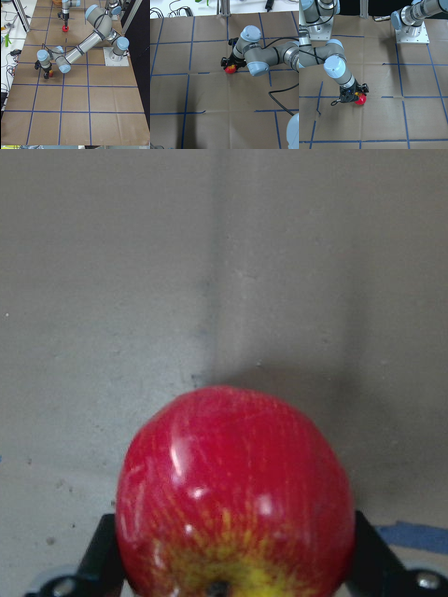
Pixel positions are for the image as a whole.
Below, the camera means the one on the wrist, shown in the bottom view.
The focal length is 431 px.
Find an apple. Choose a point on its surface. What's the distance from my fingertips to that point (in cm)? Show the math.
Where the fingertips would meet: pixel (230, 532), depth ≈ 16.0 cm
Apple: pixel (233, 509), depth ≈ 11.1 cm
Ahead = object depth - fingertip depth = 11.1 - 16.0 = -4.9 cm
Right of the fingertips ≈ -0.3 cm
Down from the fingertips ≈ -2.4 cm
Distance = sqrt(ahead^2 + right^2 + down^2) = sqrt((-4.9)^2 + (-0.3)^2 + (-2.4)^2) = 5.5 cm
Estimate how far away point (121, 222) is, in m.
0.18
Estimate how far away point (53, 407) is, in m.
0.20
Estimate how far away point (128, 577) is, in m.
0.12
